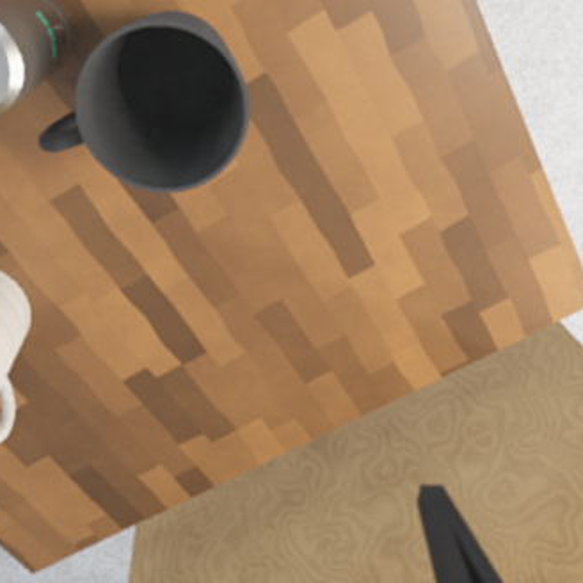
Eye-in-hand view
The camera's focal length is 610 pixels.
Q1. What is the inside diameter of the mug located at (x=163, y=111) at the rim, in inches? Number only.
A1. 3.4

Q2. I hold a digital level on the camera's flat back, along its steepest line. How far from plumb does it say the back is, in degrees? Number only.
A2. 59

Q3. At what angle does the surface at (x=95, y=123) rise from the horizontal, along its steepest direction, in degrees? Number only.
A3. 88

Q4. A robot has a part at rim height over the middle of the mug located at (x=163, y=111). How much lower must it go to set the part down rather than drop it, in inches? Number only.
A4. 4.3

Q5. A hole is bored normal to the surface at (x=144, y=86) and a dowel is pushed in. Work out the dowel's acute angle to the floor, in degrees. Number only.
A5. 90

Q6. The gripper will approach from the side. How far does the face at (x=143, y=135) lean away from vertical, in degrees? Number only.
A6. 2

